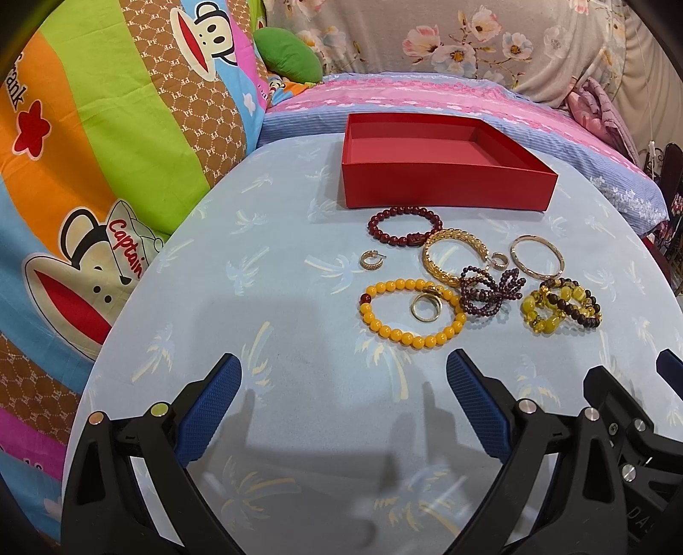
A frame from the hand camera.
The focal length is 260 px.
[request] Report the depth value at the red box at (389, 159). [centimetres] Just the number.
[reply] 33.8
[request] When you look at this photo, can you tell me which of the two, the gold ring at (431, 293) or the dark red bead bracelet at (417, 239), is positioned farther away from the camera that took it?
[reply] dark red bead bracelet
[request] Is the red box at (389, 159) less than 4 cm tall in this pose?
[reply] No.
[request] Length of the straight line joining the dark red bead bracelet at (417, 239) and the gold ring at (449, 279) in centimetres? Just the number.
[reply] 4.7
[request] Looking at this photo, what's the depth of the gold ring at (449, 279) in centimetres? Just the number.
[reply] 18.1
